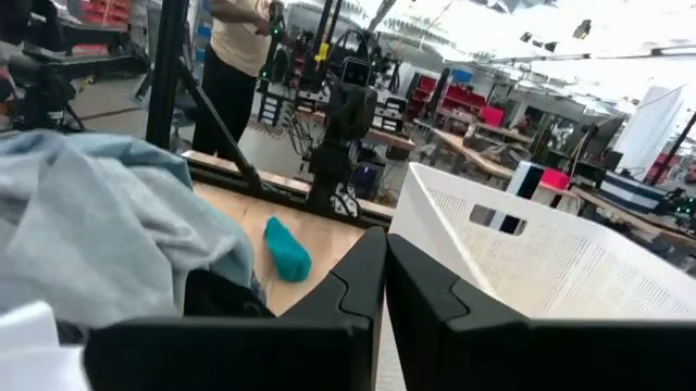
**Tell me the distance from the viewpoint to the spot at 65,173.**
22 cm

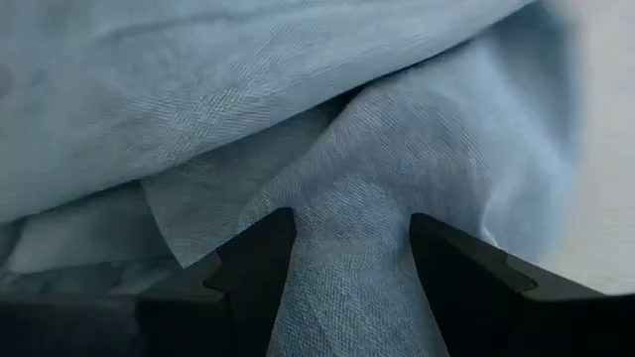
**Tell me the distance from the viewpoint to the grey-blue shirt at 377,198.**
10 cm

